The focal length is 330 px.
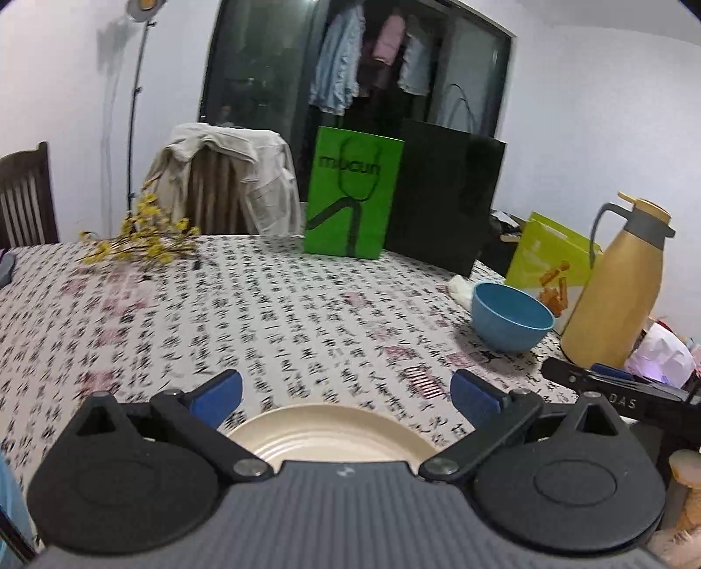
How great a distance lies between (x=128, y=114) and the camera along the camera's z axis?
123.5 centimetres

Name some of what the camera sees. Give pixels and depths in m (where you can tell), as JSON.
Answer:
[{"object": "cream plate", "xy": [334, 433], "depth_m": 0.281}, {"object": "table", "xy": [271, 306], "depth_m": 0.493}, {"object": "blue bowl", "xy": [510, 316]}]

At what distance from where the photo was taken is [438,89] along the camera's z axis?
2269 mm

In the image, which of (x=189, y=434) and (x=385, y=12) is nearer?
(x=189, y=434)

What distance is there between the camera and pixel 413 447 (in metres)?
0.264

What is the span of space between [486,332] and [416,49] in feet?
10.228

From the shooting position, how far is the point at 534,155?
8.060 ft

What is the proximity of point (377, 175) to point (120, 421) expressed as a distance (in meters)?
0.659

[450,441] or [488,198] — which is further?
[488,198]

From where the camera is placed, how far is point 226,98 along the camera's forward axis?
5.527ft

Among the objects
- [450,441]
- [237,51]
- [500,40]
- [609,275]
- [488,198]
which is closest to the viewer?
[450,441]

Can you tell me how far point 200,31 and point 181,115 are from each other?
21.64 inches

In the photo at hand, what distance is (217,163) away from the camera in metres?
1.185

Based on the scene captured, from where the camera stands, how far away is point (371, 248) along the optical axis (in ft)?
2.398

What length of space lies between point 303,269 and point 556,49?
3.348 metres

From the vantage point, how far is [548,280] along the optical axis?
23.87 inches

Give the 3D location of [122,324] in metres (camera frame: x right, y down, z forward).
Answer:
(-0.312, 0.047, 0.375)

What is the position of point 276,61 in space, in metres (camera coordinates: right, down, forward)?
(-0.458, -1.470, 1.690)
